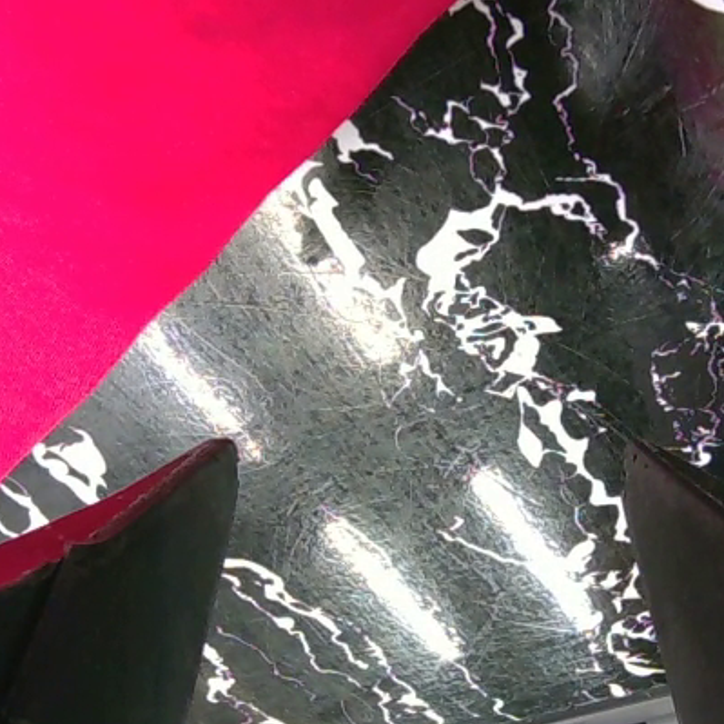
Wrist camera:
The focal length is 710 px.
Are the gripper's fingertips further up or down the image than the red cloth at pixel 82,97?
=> Down
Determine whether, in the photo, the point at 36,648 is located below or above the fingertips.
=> Below
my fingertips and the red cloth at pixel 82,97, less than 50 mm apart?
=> No
